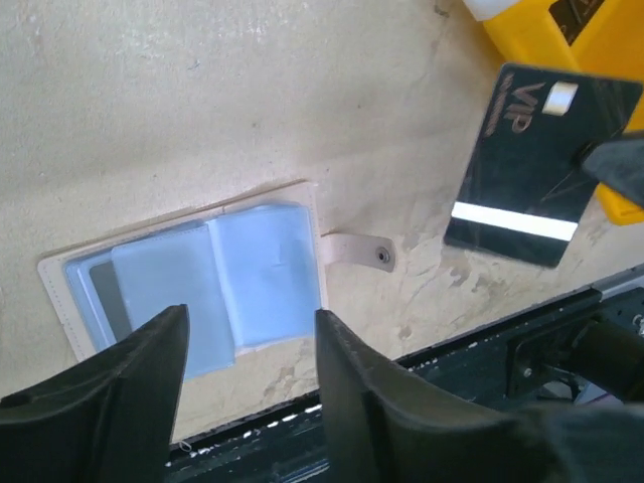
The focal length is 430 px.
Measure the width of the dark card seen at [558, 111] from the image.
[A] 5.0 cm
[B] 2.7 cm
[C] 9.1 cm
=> [A]
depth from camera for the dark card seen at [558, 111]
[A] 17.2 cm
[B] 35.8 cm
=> [A]
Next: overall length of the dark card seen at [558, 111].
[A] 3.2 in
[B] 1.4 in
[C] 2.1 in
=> [A]
